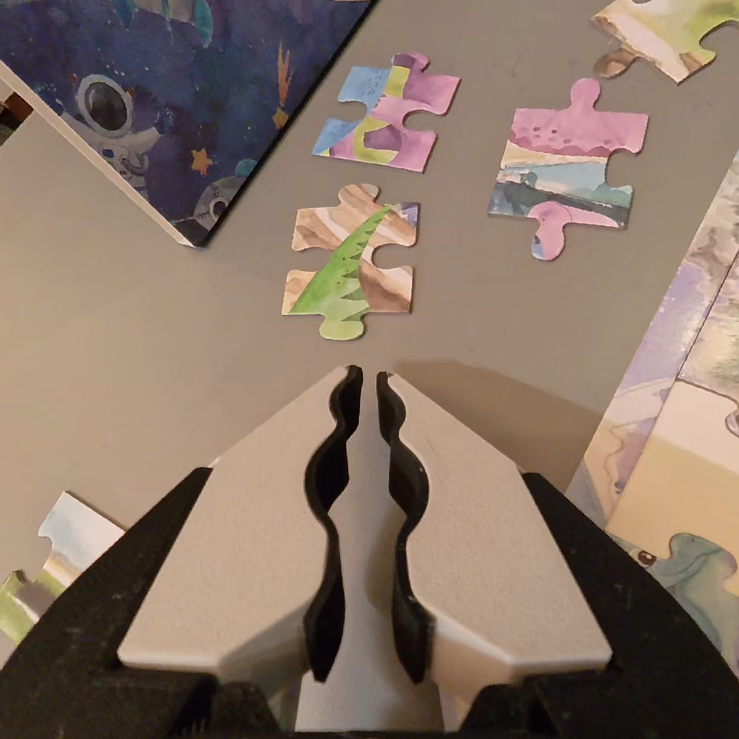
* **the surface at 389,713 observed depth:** 13 cm.
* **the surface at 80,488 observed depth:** 18 cm.
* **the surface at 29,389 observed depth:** 20 cm.
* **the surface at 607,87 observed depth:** 20 cm.
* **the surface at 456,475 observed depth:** 9 cm.
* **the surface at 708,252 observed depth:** 16 cm.
